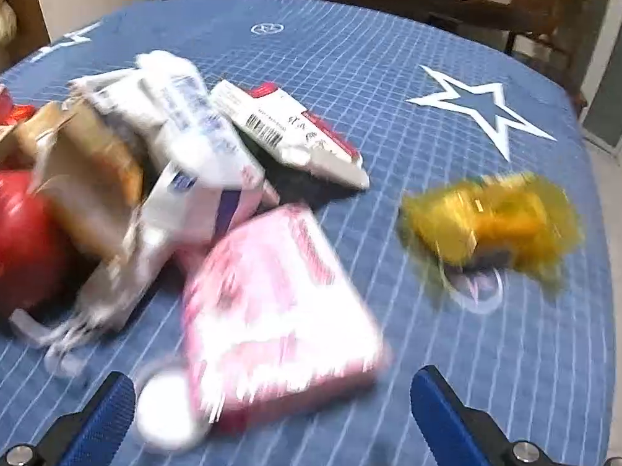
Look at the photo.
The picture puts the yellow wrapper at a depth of 15.6 centimetres.
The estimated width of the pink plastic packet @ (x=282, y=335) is 6.9 centimetres.
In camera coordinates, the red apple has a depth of 13.3 centimetres.
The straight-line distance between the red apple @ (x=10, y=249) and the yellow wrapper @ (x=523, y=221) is 23.6 centimetres.
